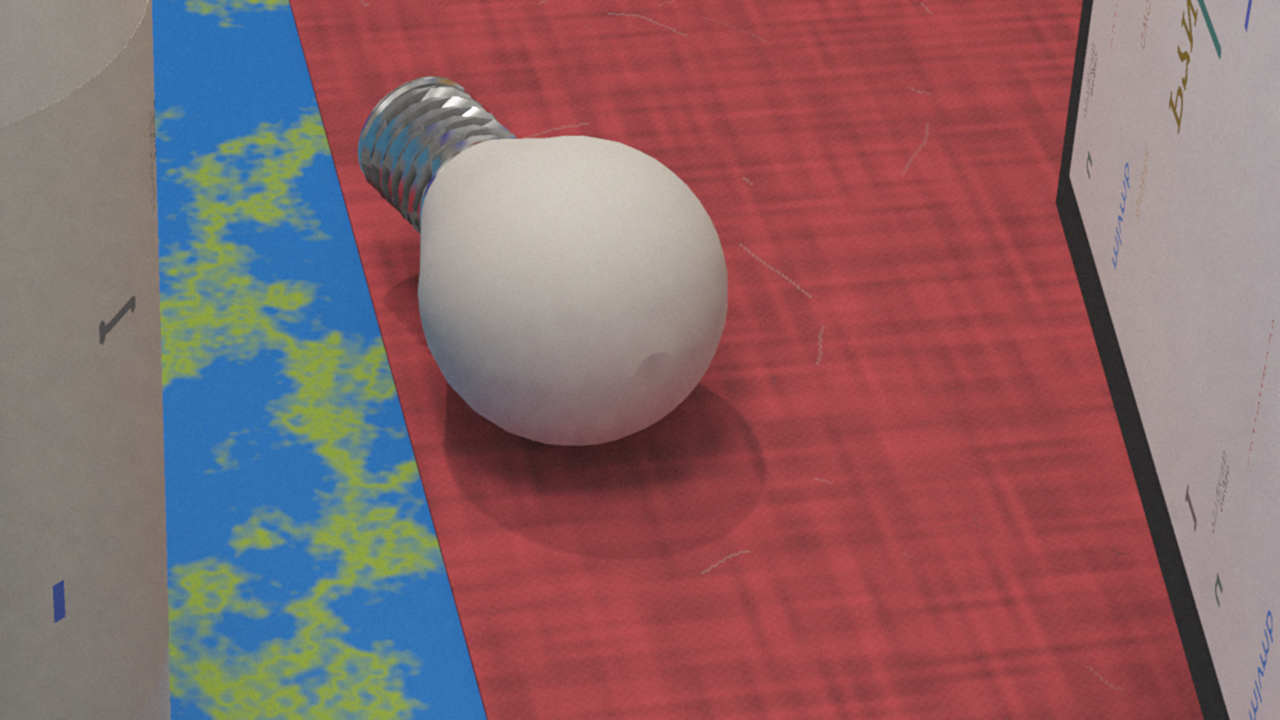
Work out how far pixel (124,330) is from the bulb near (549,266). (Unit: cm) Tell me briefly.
The actual distance between pixel (124,330) and the bulb near (549,266) is close to 14.1 centimetres.
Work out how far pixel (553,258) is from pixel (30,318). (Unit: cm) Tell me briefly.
The actual distance between pixel (553,258) and pixel (30,318) is close to 16.5 centimetres.
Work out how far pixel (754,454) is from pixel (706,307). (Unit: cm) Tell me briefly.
The actual distance between pixel (754,454) and pixel (706,307) is close to 3.6 centimetres.
